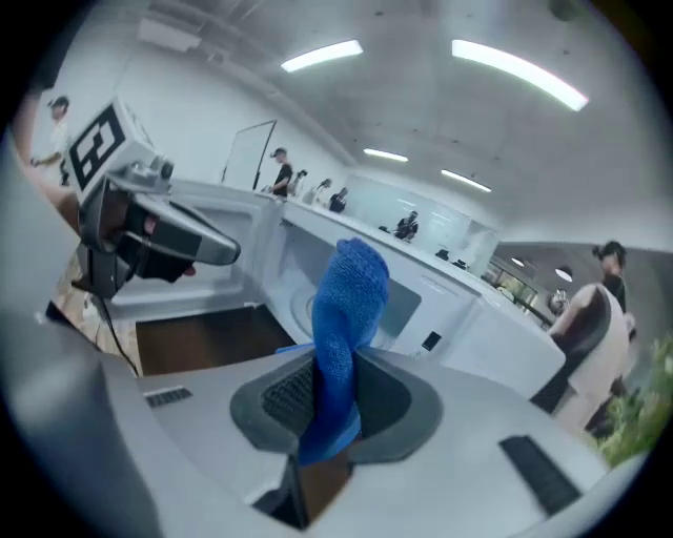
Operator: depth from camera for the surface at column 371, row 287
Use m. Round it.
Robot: It's 0.09 m away.
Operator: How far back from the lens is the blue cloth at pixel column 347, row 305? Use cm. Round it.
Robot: Roughly 9 cm.
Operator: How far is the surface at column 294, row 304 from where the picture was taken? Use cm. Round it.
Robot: 35 cm or so.
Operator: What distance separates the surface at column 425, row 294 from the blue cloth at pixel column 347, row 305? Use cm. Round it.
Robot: Around 10 cm, point to point.
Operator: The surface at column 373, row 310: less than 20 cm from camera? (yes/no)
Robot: Yes.
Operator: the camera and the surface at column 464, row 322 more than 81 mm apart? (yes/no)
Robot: Yes.
